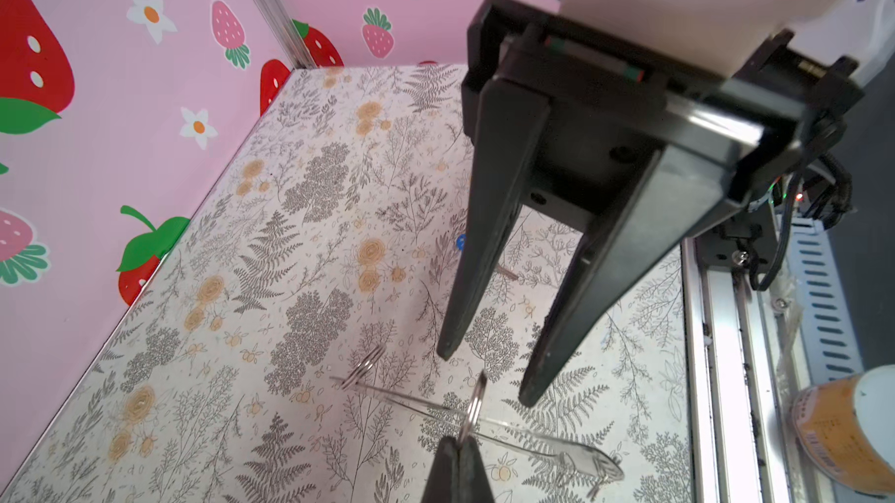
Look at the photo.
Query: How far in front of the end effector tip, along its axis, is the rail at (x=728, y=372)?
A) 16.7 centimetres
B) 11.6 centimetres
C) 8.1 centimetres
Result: A
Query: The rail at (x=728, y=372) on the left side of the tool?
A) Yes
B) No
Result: B
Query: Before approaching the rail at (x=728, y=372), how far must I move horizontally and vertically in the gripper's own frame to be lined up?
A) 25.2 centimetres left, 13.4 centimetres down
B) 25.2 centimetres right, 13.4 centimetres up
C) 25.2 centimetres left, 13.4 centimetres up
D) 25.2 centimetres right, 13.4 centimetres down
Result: D
